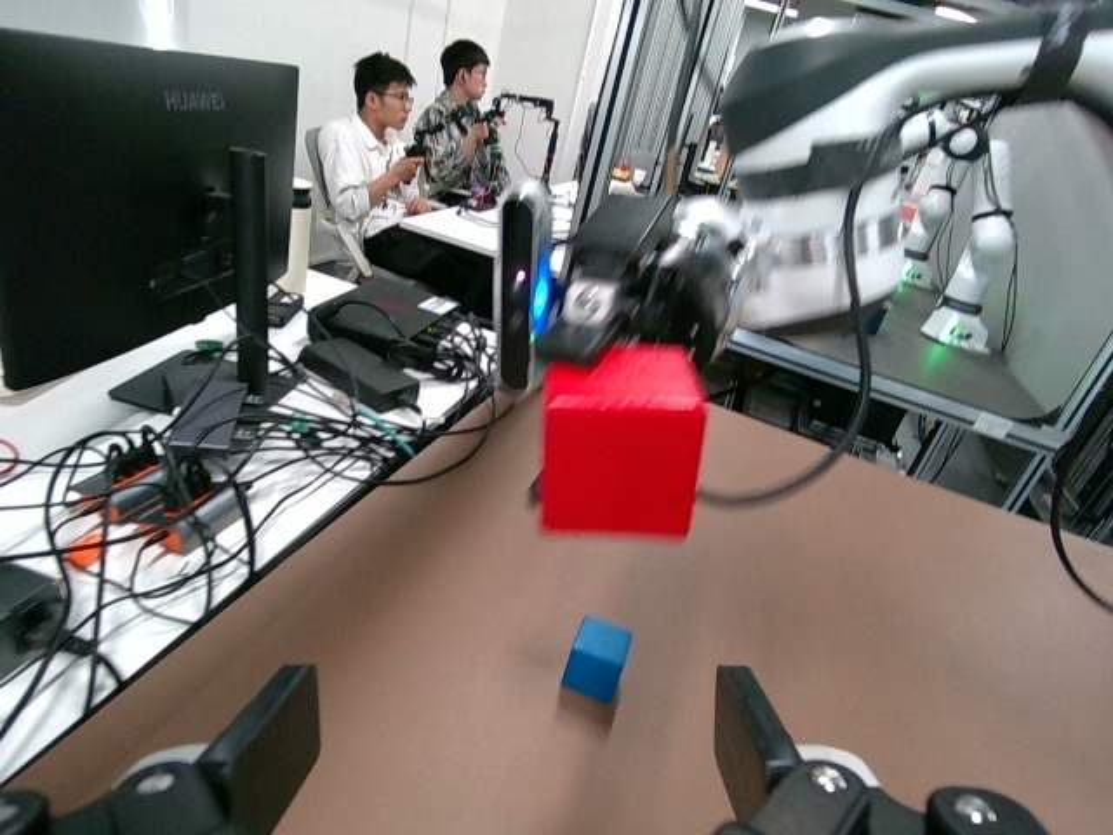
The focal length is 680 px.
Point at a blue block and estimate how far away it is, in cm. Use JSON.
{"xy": [600, 647], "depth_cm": 63.1}
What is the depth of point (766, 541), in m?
0.94
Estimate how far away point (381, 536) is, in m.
0.76
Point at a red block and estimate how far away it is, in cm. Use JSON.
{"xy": [623, 418], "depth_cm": 26.9}
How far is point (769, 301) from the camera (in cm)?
41.1
